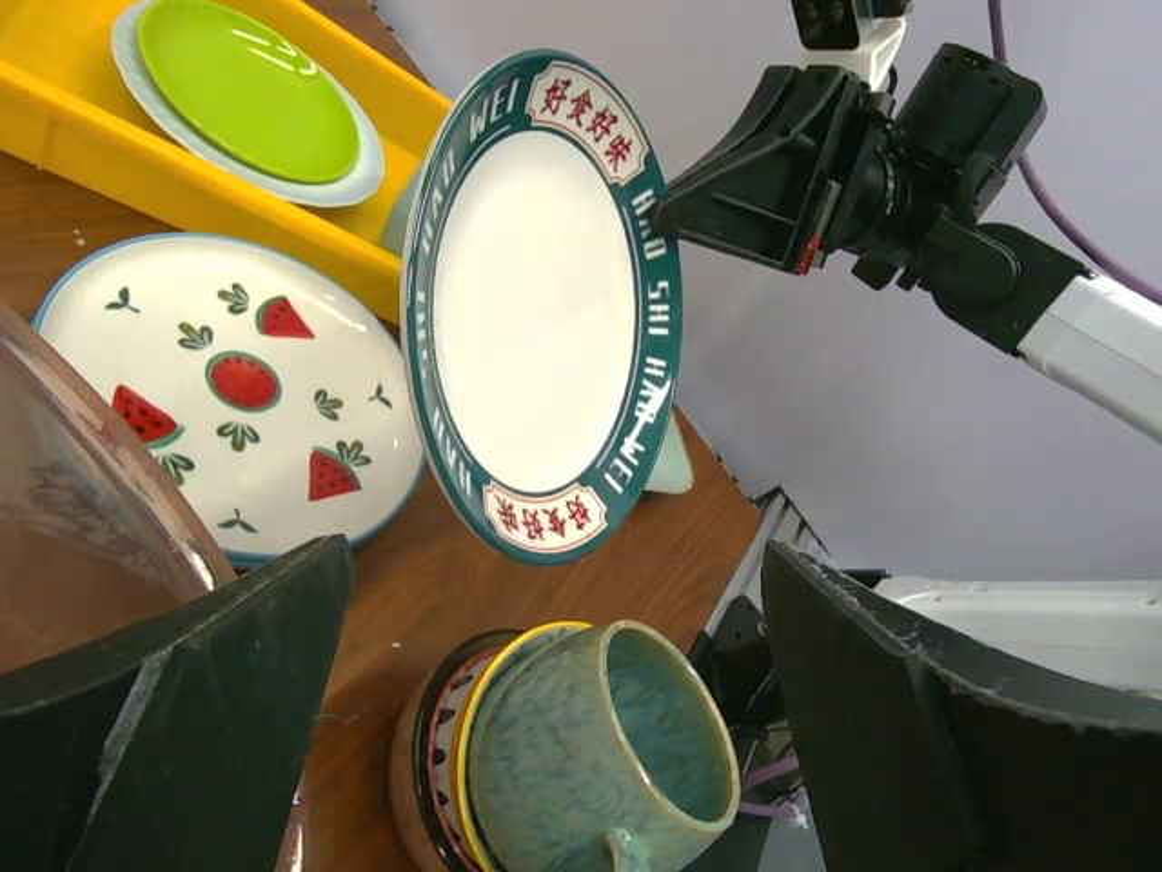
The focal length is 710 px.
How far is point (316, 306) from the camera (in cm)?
45.5
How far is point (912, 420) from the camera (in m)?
0.724
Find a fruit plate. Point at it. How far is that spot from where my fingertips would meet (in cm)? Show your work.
Where the fingertips would meet: at (553, 559), depth ~ 14.8 cm
Fruit plate: at (251, 373), depth ~ 40.4 cm
Ahead = object depth - fingertip depth = 40.4 - 14.8 = 25.6 cm
Right of the fingertips ~ -18.7 cm
Down from the fingertips ~ -6.4 cm
Distance = sqrt(ahead**2 + right**2 + down**2) = sqrt(25.6**2 + (-18.7)**2 + (-6.4)**2) = 32.3 cm
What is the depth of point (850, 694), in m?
0.101
